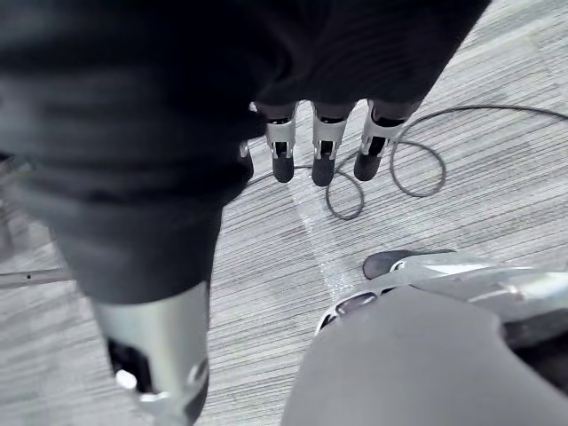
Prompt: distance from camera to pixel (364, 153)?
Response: 15.2 centimeters

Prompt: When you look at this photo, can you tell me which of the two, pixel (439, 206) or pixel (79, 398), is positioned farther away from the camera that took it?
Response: pixel (79, 398)

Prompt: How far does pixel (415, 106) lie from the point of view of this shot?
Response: 10.6 centimeters

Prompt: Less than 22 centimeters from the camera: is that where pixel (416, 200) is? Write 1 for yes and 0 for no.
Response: 0

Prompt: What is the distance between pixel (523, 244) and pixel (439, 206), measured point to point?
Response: 16.3 centimeters

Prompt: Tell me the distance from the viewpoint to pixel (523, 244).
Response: 50.7 centimeters

